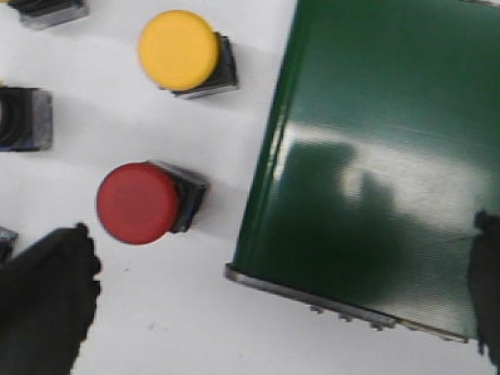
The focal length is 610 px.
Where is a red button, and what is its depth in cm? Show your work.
Location: (137, 195)
Edges: (97, 203), (178, 203)
Size in pixels = 178 - 97 = 81 px
True size: about 3.8 cm
Distance from the camera = focal length * true size / size in pixels = 610 * 3.8 / 81 = 28.6 cm
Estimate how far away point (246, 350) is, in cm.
35.1
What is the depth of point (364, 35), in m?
0.29
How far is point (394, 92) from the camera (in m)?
0.28
